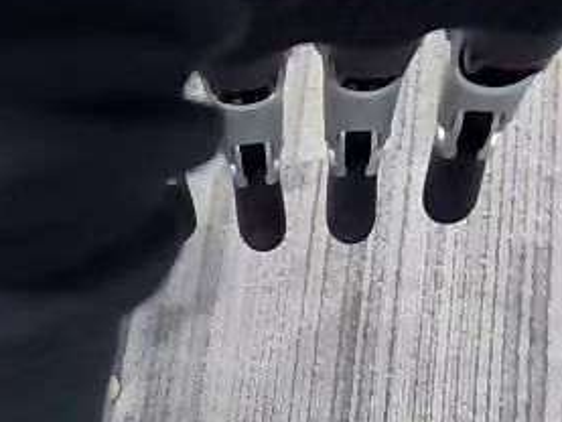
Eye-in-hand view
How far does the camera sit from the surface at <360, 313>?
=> Close to 426 mm.
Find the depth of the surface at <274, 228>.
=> About 186 mm from the camera.
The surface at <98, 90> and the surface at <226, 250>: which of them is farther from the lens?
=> The surface at <226, 250> is farther.
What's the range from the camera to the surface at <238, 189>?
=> It's roughly 173 mm from the lens.
